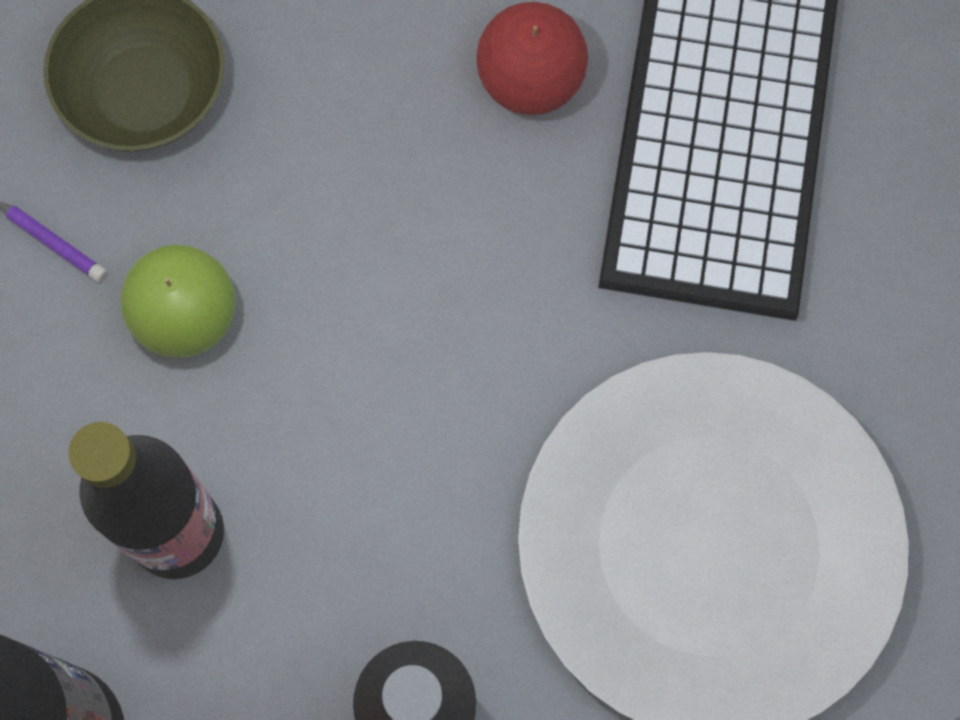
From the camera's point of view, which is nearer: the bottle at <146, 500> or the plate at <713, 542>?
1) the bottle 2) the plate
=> 1
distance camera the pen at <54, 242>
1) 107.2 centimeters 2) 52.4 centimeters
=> 1
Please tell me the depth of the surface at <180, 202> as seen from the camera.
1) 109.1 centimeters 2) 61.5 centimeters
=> 1
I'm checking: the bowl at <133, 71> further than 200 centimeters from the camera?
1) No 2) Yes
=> 1
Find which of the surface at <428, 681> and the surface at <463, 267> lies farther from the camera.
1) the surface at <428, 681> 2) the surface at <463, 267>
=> 2
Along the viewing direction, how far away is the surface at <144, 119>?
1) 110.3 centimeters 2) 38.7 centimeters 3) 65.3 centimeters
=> 1
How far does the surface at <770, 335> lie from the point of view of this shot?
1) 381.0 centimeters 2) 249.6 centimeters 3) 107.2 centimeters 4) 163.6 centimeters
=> 3
